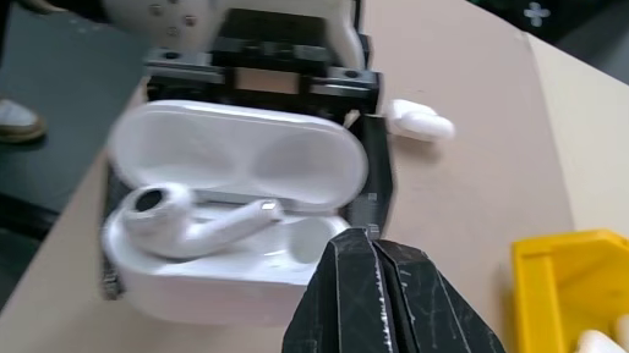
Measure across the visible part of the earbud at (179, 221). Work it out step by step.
Actual size ≈ 2.6 cm
Edge pixels: (123, 212), (252, 234)
Size in pixels = √((252 − 123)² + (234 − 212)²) = 131 px
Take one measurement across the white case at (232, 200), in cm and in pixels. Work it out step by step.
Actual size ≈ 5.1 cm
Edge pixels: (221, 324), (242, 108)
Size in pixels = √((242 − 221)² + (324 − 108)²) = 217 px
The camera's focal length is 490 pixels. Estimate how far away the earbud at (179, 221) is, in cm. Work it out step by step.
Depth = focal length × actual size / size in pixels = 490 × 2.6 / 131 = 9.7 cm
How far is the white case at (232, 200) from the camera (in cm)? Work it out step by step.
Depth = focal length × actual size / size in pixels = 490 × 5.1 / 217 = 11.5 cm
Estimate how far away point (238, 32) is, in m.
0.158
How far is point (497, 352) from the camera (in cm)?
6.4
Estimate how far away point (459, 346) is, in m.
0.063
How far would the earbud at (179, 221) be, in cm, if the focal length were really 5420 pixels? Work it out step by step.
Depth = focal length × actual size / size in pixels = 5420 × 2.6 / 131 = 107.6 cm
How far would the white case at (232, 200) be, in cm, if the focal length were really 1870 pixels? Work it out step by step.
Depth = focal length × actual size / size in pixels = 1870 × 5.1 / 217 = 43.9 cm
